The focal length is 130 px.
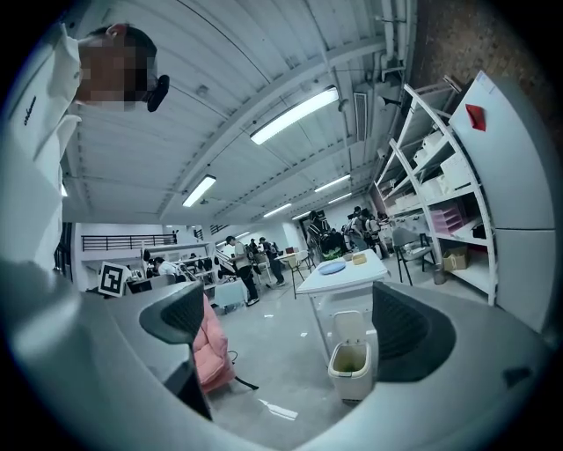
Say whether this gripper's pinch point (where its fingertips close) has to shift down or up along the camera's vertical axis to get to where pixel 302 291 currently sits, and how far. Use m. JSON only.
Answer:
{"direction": "down", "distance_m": 0.448}

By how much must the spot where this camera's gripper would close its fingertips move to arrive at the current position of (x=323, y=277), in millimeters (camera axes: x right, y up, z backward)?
(323, -404, -893)

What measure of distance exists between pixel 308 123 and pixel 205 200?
104.95 inches

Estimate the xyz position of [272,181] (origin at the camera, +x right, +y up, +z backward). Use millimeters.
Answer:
(-320, 1064, -3508)

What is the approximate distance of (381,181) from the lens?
279.6 cm

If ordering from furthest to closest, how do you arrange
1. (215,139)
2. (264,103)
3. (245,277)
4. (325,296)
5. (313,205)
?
(313,205), (245,277), (215,139), (264,103), (325,296)

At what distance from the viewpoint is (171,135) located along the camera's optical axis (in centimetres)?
134.7

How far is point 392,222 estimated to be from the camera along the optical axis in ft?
9.020

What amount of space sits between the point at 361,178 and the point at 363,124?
2.843m

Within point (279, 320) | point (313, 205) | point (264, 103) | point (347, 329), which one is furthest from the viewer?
point (313, 205)

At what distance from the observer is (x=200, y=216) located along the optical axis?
425.5 cm

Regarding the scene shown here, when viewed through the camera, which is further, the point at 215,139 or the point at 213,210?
the point at 213,210

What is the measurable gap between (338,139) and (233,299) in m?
4.307

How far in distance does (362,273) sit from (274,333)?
1.593 meters

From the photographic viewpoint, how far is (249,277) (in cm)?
312.2

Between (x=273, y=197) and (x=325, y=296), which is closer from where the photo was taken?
(x=325, y=296)

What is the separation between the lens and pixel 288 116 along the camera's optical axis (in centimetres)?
137.8

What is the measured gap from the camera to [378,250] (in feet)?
10.116

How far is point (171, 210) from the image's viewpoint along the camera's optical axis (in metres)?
3.166

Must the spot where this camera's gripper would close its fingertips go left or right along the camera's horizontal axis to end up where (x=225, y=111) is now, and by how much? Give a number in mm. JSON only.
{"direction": "left", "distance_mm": 768}

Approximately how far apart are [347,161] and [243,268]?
13.738 feet

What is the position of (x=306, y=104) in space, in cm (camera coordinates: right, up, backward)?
(26.2, 135.1, -125.0)

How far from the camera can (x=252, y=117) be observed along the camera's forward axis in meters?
1.627

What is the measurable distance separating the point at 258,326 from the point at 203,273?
2.256 metres

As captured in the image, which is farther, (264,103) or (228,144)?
(228,144)

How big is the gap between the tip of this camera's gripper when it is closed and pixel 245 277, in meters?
3.417

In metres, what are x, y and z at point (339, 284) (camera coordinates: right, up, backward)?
(0.346, -0.407, -0.754)
